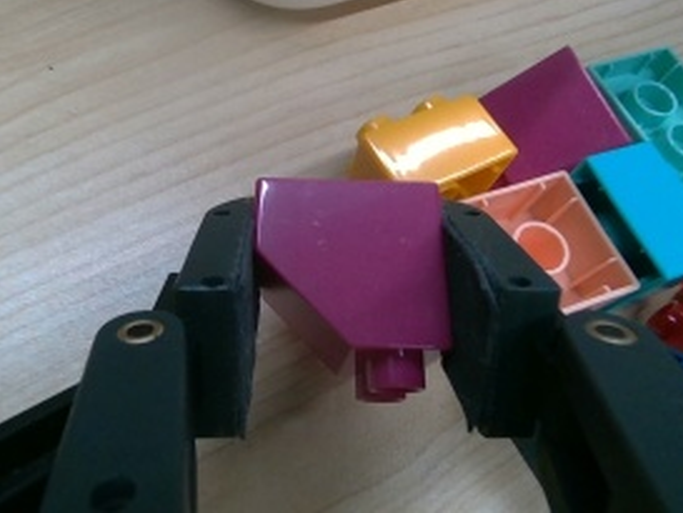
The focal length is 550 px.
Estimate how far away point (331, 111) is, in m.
0.16
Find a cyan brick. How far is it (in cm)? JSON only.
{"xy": [651, 206], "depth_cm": 11.9}
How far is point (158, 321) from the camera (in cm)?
7.2
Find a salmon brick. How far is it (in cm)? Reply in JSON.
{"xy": [551, 243], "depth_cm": 12.6}
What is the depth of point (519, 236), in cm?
12.6
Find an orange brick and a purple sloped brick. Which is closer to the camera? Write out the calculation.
Orange brick: at (434, 143), depth ≈ 12.1 cm
Purple sloped brick: at (354, 256), depth ≈ 9.0 cm
Compare the depths: 9.0 < 12.1
Closer to the camera: purple sloped brick
